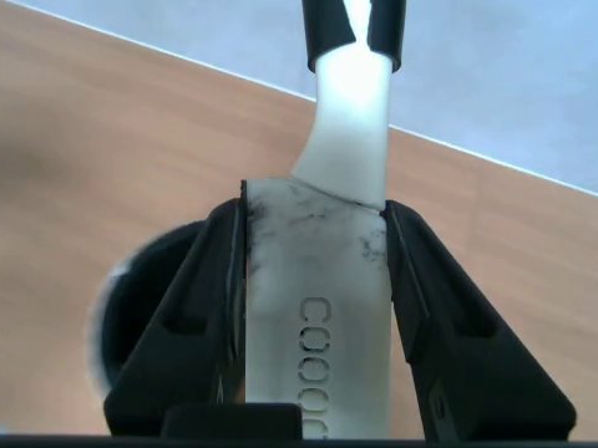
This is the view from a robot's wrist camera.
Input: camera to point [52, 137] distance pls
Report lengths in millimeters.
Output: 636
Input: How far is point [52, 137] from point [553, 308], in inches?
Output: 30.4
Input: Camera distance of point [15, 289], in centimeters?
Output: 46.4
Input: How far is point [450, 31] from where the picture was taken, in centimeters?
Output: 53.5
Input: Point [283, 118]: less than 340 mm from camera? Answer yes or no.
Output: no
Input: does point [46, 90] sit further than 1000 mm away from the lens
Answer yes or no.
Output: no
